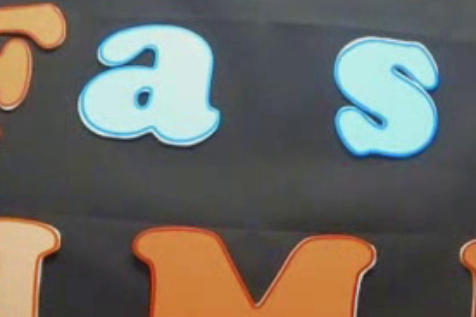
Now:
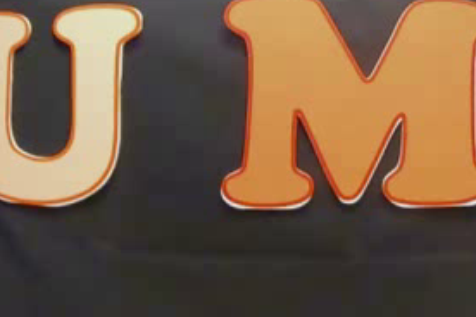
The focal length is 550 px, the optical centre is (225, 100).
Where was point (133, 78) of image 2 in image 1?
[50, 284]
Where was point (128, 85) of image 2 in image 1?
[45, 291]
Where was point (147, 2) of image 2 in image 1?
[65, 223]
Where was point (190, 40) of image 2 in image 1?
[102, 259]
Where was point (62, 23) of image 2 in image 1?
out of view
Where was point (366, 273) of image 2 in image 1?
out of view
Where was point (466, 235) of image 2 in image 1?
out of view
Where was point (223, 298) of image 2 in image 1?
out of view
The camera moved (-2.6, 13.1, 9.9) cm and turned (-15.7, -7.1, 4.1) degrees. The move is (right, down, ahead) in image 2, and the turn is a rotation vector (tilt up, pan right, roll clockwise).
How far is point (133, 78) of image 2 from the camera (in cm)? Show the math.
Match in image 1: (50, 284)
Lens distortion: too large to triangulate
Depth ≈ 68.7 cm
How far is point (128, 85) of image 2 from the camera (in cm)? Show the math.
Match in image 1: (45, 291)
Lens distortion: too large to triangulate
Depth ≈ 68.7 cm
